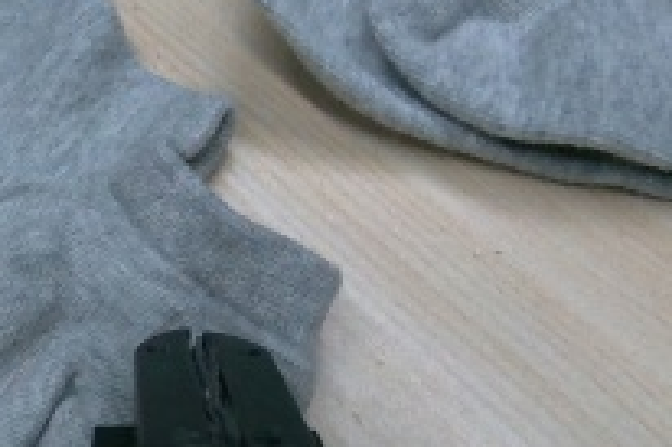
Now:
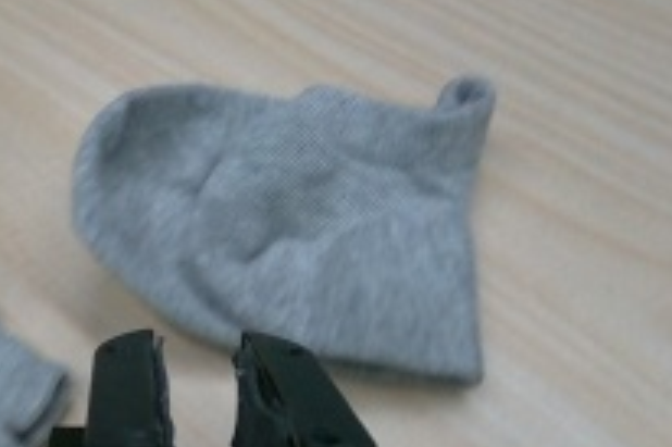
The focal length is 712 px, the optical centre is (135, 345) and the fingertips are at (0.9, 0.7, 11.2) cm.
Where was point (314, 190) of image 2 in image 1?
out of view
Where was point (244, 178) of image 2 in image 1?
out of view
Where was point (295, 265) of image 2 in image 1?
[491, 46]
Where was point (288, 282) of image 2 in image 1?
[487, 61]
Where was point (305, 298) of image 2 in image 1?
[510, 79]
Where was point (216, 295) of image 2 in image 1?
[405, 65]
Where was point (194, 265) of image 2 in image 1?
[375, 33]
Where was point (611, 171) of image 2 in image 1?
out of view
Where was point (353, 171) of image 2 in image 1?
out of view
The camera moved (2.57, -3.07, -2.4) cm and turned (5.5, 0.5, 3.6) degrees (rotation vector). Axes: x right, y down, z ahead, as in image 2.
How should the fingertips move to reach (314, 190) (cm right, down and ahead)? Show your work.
Match in image 1: out of view, so can't triangulate
Estimated depth ≈ 16.6 cm
Right of the camera = (x - centre x) · depth / focal length = (314 - 135) · 16.6 / 712 = 4.2 cm
Down from the camera = (y - centre y) · depth / focal length = (190 - 345) · 16.6 / 712 = -3.6 cm
From the fingertips = (right, down, depth) - fingertips = (4.2, -3.6, 16.6) - (0.9, 0.7, 11.2) = (3.3, -4.3, 5.4) cm
Is that point where the fingertips would close? no
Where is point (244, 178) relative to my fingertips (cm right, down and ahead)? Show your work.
Match in image 1: out of view, so can't triangulate
Estimated depth ≈ 16.4 cm
Right of the camera = (x - centre x) · depth / focal length = (244 - 135) · 16.4 / 712 = 2.5 cm
Down from the camera = (y - centre y) · depth / focal length = (178 - 345) · 16.4 / 712 = -3.8 cm
From the fingertips = (right, down, depth) - fingertips = (2.5, -3.8, 16.4) - (0.9, 0.7, 11.2) = (1.6, -4.5, 5.2) cm
Is that point where the fingertips would close? no
